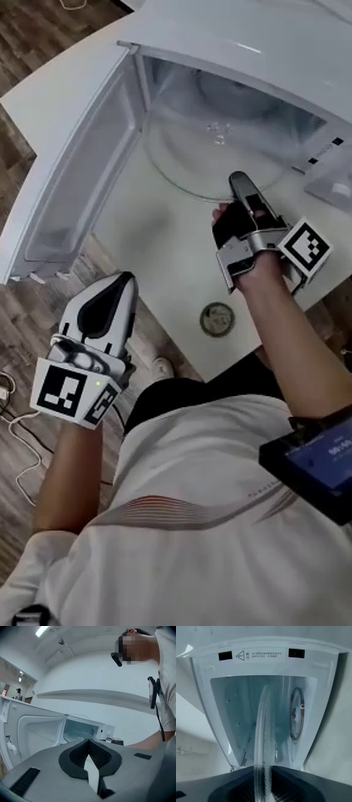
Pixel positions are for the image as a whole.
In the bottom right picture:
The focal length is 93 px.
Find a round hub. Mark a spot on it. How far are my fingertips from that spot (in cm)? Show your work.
Where the fingertips would meet: at (266, 765), depth ≈ 10.7 cm
Round hub: at (296, 714), depth ≈ 29.7 cm
Forward = object depth − fingertip depth = 29.7 − 10.7 = 19.0 cm
Right of the fingertips ≈ 8.6 cm
Down from the fingertips ≈ -7.6 cm
Straight-line distance = √(forward² + right² + down²) = √(19.0² + 8.6² + (-7.6)²) = 22.2 cm
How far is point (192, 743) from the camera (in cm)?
211.9
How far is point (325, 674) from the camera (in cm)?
12.2
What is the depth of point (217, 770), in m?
2.593
